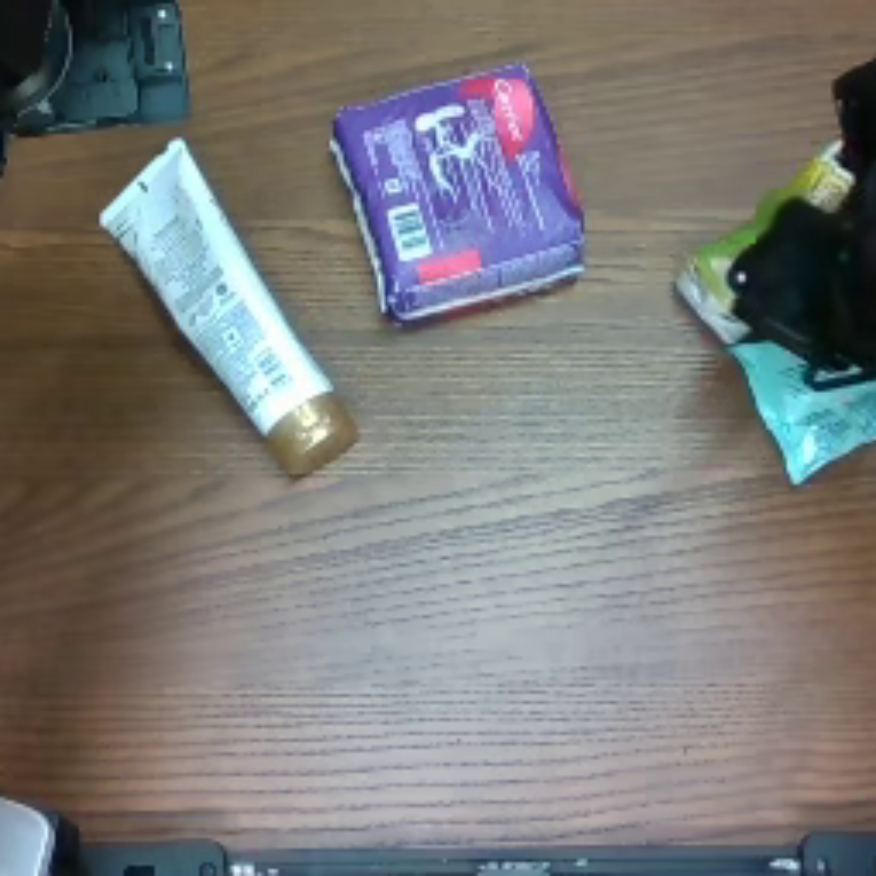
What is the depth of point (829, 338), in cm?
79.8
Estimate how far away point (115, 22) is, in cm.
59.3
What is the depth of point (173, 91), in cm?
61.6
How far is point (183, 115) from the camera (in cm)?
61.7
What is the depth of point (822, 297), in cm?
78.2
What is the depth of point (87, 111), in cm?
59.2
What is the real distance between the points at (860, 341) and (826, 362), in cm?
4.0
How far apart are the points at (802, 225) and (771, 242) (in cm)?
2.0
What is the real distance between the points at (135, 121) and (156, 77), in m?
0.025
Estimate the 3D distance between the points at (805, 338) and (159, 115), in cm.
37.0
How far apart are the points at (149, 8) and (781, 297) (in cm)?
36.9
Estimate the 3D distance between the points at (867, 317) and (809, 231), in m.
0.071
